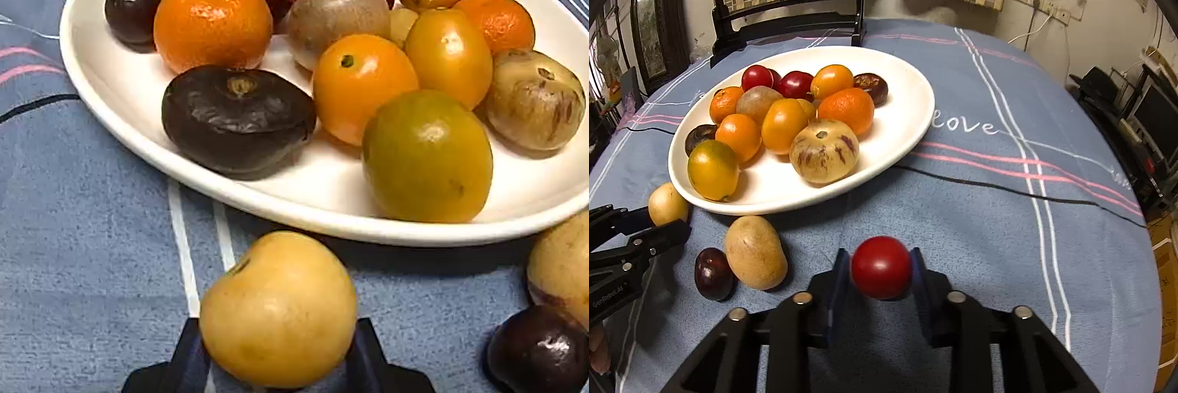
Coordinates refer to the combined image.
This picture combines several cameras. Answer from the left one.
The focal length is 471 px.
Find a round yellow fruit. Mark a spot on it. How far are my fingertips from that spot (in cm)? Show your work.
Where the fingertips would meet: pixel (274, 332), depth ≈ 13.1 cm
Round yellow fruit: pixel (277, 309), depth ≈ 10.0 cm
Forward = object depth - fingertip depth = 10.0 - 13.1 = -3.1 cm
Right of the fingertips ≈ 0.1 cm
Down from the fingertips ≈ -1.3 cm
Distance = √(forward² + right² + down²) = √((-3.1)² + 0.1² + (-1.3)²) = 3.4 cm
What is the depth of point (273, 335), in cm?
10.0
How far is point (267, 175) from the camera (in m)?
0.154
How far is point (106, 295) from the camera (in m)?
0.130
